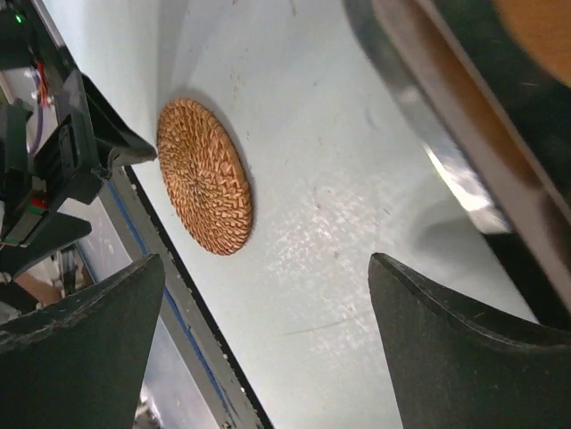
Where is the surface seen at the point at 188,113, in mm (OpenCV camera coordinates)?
(-59, -61, 232)

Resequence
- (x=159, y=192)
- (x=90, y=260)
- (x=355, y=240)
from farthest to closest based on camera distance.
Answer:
(x=90, y=260), (x=159, y=192), (x=355, y=240)

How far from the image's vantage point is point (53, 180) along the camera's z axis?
0.604 ft

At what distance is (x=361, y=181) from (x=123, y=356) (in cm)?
10.7

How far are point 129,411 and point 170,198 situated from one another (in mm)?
205

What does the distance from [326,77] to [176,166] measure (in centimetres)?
15.3

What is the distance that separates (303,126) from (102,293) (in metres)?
0.109

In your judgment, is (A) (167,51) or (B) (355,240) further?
(A) (167,51)

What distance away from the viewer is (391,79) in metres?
0.124

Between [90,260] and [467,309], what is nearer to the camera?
[467,309]

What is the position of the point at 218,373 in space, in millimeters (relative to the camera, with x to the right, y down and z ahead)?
(-66, 153, 367)

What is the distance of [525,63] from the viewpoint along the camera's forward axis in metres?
0.102

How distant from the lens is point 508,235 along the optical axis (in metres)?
0.114

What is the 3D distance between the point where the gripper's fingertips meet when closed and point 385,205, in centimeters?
5.2

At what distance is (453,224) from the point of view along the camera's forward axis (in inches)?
5.29

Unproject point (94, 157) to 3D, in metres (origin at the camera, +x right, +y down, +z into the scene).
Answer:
(-0.091, -0.027, 0.178)

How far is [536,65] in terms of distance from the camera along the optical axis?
10.1 centimetres

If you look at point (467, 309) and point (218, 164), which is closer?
point (467, 309)

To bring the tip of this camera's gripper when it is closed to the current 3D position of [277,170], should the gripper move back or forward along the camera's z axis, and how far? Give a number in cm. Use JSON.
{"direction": "forward", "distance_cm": 4.6}

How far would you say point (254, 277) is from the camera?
0.828 feet

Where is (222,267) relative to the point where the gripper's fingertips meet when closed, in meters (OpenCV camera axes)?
(-0.039, 0.022, 0.134)

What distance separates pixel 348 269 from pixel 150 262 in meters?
0.092

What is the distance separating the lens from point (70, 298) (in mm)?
95

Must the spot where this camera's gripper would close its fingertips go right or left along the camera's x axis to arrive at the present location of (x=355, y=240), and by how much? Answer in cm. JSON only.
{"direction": "right", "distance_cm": 3.9}

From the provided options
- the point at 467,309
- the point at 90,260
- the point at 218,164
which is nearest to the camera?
the point at 467,309

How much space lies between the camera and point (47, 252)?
0.265 meters

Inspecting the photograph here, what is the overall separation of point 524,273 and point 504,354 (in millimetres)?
59
